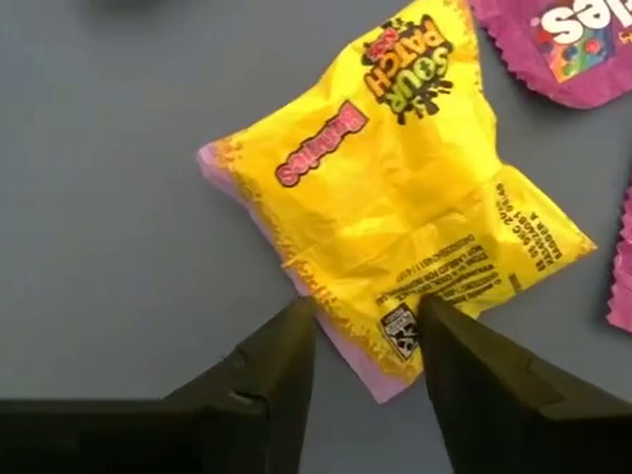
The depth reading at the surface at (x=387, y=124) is 9.7 centimetres.
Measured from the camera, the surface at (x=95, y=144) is 12.2 centimetres away.
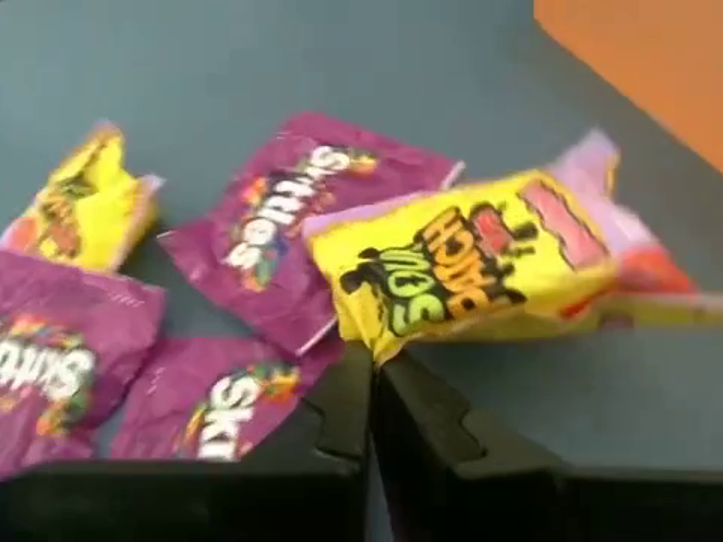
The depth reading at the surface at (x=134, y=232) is 15.7 centimetres.
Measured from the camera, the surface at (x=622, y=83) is 15.4 centimetres away.
